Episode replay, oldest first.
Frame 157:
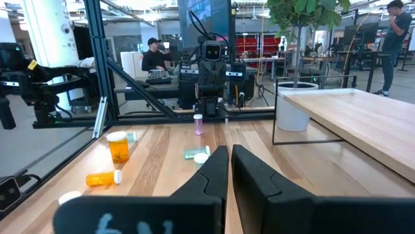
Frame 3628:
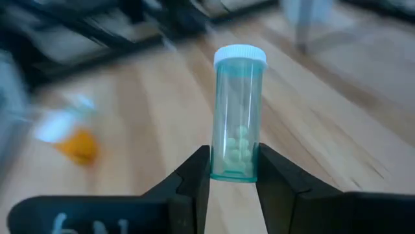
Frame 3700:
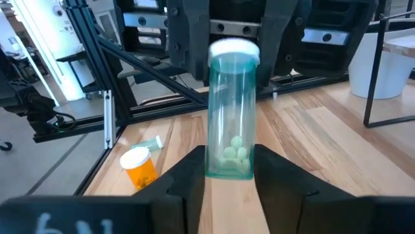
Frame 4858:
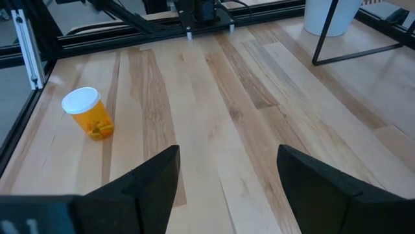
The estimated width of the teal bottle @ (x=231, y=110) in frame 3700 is 2.3 cm.
